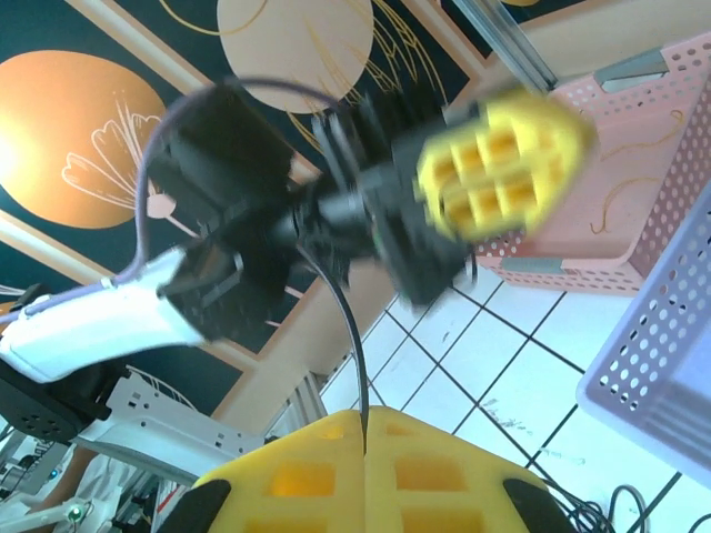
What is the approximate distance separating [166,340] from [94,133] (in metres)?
0.502

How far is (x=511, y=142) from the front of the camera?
0.159 metres

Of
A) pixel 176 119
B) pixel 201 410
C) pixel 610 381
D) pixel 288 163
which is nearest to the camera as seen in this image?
pixel 176 119

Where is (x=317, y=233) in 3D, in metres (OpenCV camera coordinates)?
(-0.021, -0.020, 0.238)

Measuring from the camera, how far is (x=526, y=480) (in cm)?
6.3

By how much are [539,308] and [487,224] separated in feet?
1.305

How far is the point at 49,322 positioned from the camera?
33.7cm

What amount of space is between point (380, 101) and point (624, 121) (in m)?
0.525

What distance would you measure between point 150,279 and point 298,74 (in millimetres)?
532

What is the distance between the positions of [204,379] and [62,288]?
0.287 meters

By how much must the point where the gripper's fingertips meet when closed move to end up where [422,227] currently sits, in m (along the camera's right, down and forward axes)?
(0.027, -0.053, 0.095)

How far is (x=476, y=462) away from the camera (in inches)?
2.67

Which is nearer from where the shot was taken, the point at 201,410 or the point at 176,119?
the point at 176,119

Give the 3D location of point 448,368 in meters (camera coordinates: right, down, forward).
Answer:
(0.125, 0.130, 0.590)

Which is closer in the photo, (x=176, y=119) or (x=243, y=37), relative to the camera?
(x=176, y=119)

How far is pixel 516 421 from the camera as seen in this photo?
1.527 feet

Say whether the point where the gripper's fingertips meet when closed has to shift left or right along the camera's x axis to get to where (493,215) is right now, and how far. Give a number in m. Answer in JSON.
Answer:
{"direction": "right", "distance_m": 0.052}

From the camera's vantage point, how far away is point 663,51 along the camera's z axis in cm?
48.6

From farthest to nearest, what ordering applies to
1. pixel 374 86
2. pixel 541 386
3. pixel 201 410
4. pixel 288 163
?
pixel 201 410 > pixel 374 86 > pixel 541 386 > pixel 288 163

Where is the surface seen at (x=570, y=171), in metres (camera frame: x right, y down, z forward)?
(0.076, -0.035, 0.153)

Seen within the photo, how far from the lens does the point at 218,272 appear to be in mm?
275

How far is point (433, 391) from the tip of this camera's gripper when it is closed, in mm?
520

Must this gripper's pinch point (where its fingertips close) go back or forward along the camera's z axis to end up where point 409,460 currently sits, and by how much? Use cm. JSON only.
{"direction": "back", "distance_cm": 2.3}

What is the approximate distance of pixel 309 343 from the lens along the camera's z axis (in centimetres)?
86.9

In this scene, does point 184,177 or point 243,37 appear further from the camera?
point 243,37

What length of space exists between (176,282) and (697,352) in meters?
0.419

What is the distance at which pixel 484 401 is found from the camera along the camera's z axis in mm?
512
